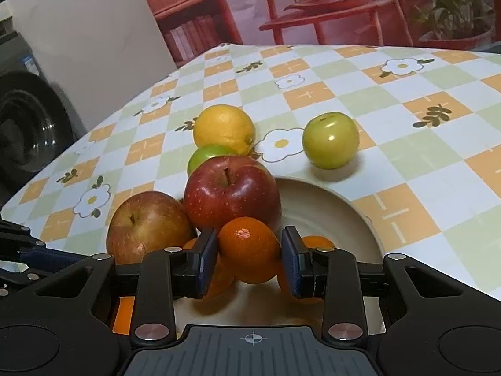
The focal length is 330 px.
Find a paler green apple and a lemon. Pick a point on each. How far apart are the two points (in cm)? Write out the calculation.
Paler green apple: pixel (331, 137), depth ~ 25.5 cm
Lemon: pixel (226, 125), depth ~ 30.4 cm
Difference across the image ~ 8.7 cm
Depth difference = 30.4 - 25.5 = 4.9 cm
Straight-line distance = sqrt(difference across the image**2 + depth difference**2) = sqrt(8.7**2 + 4.9**2) = 10.0 cm
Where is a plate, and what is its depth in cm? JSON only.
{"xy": [312, 209], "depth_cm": 22.5}
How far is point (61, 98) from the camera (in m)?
1.300
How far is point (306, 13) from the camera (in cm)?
90.1
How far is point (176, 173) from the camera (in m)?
0.354
